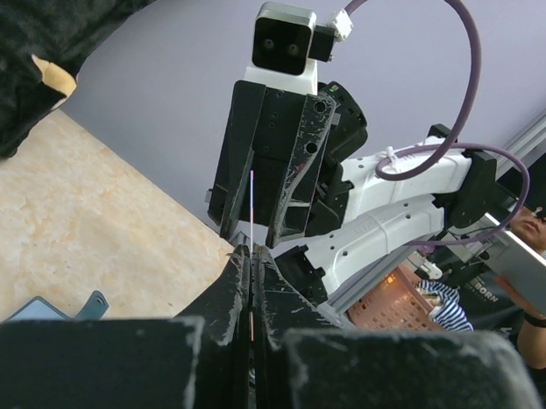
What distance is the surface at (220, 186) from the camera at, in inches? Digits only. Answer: 10.9
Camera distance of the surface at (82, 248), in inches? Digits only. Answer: 18.0
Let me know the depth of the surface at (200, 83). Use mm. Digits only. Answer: 743
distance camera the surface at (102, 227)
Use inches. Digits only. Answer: 20.2
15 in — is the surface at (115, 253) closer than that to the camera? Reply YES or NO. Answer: NO.
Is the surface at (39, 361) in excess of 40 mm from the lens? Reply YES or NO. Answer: NO.
